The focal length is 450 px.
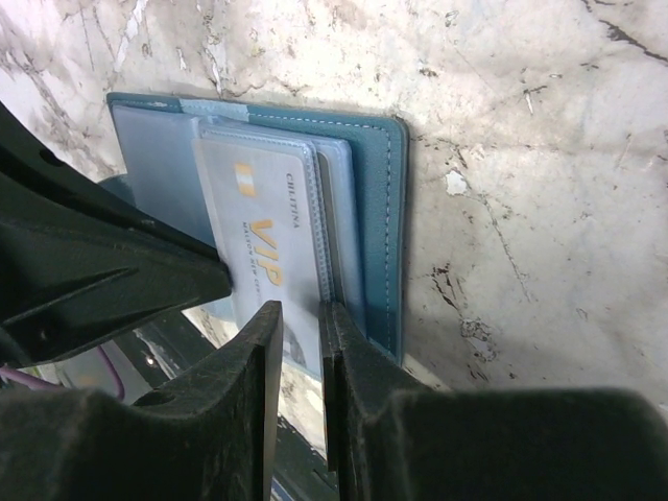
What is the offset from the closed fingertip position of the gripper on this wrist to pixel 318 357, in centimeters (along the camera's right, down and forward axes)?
(0.5, 1.9, 1.5)

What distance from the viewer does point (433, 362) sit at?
13.8 centimetres

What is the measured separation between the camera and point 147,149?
0.19 metres

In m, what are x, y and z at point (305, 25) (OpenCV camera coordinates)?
(-0.008, -0.064, 0.128)

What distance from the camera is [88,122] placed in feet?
0.90

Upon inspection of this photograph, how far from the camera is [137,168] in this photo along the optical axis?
20.6cm

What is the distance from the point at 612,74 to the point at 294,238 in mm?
92

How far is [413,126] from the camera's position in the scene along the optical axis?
0.12 m

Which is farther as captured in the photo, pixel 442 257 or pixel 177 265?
pixel 177 265

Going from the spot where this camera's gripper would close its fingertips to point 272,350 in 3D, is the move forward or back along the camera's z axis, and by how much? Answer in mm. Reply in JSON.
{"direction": "back", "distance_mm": 34}

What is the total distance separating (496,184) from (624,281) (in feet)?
0.11

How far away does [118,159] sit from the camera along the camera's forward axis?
26.1 centimetres

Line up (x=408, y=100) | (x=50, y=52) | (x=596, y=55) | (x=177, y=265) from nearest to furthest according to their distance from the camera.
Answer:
(x=596, y=55), (x=408, y=100), (x=177, y=265), (x=50, y=52)

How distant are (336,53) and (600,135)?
0.230 ft

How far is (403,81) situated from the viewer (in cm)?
11.3

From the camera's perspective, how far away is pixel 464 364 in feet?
0.43

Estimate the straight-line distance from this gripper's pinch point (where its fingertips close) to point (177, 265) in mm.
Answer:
55

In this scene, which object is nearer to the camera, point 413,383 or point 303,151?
point 413,383

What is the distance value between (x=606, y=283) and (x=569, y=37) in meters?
0.05

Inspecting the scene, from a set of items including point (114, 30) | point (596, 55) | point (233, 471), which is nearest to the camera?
point (233, 471)

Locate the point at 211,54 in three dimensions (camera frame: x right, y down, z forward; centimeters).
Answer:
(-4.5, -7.1, 16.3)

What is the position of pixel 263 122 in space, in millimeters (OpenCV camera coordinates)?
(-23, -41, 146)

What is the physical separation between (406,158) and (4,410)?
102 mm

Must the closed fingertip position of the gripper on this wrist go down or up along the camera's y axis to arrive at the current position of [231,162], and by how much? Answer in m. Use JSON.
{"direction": "up", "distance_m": 0.049}

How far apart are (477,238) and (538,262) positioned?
0.60 inches

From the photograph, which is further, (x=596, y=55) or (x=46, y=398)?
(x=596, y=55)

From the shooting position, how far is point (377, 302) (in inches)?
5.44
